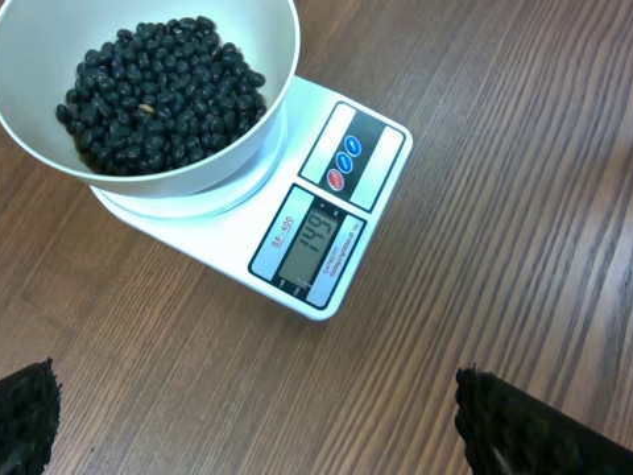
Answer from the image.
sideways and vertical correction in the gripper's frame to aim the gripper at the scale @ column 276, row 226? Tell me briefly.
Go 0.6 centimetres right and 4.3 centimetres down.
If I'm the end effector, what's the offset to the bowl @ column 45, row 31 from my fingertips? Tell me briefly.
You'd move 13.4 centimetres left, 7.2 centimetres up and 21.5 centimetres forward.
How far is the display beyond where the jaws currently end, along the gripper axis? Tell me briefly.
Approx. 18.7 centimetres.
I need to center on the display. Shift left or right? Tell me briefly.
Right, I think.
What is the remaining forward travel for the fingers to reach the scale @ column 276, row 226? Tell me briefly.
18.3 centimetres forward.
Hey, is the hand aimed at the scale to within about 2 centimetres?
no
